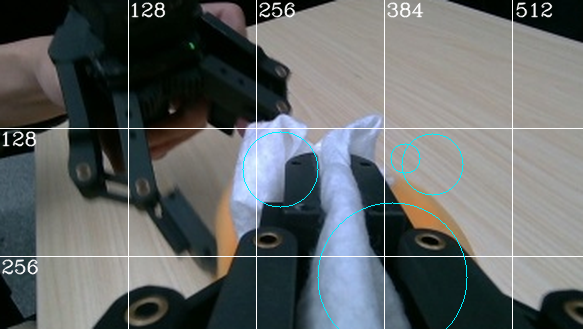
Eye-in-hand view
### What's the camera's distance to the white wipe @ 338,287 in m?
Somewhere near 0.063 meters.

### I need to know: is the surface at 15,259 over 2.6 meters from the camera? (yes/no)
no

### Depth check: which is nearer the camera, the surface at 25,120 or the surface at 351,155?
It looks like the surface at 351,155 is nearer.

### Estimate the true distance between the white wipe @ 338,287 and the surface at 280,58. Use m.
That's roughly 0.435 meters.

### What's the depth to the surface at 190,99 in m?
Around 0.201 meters.

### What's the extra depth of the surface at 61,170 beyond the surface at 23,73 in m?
My estimate is 0.122 meters.

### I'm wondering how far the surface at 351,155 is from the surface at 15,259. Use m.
~1.362 meters

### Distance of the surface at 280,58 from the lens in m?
0.467 meters.

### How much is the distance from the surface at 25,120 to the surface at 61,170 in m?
Best guess: 0.105 meters.

